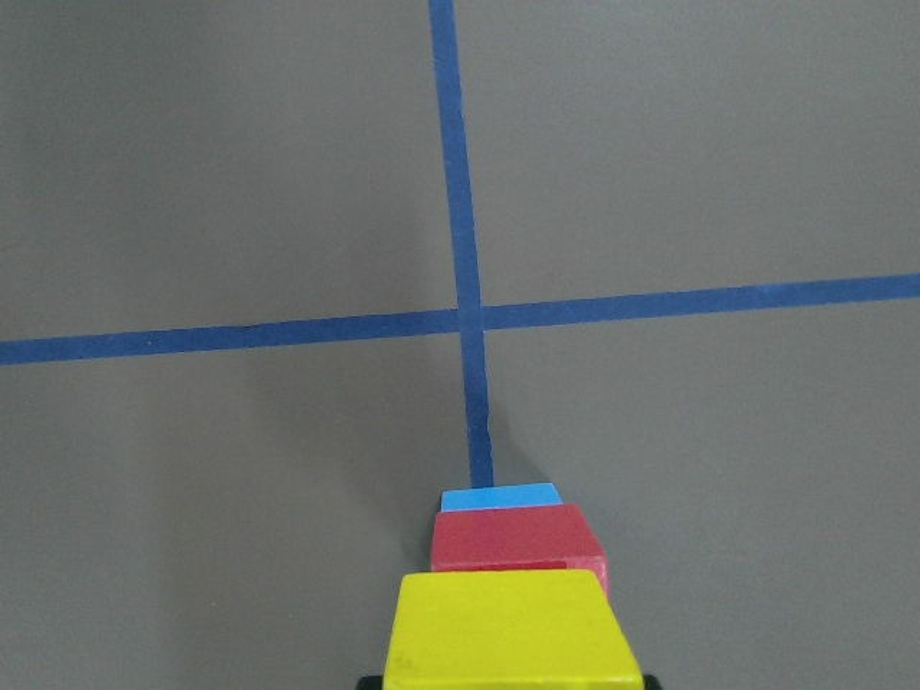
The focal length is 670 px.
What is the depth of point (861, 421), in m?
0.285
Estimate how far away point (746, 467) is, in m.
0.287
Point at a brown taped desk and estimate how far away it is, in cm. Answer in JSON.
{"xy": [216, 173], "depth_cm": 27.7}
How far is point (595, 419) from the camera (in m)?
0.285
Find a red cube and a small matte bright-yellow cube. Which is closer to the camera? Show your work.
Red cube: pixel (518, 538), depth ≈ 22.1 cm
Small matte bright-yellow cube: pixel (515, 634), depth ≈ 14.9 cm
Depths: 14.9 < 22.1
Answer: small matte bright-yellow cube
